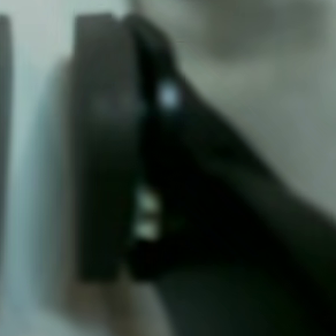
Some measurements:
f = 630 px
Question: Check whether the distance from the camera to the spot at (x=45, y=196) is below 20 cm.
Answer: Yes.

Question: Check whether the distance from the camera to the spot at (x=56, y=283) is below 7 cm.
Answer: No.

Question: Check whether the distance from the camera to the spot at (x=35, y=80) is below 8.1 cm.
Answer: No.

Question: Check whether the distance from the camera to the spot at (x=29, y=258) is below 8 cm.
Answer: No.

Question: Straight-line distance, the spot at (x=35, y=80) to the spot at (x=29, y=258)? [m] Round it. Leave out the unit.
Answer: 0.03

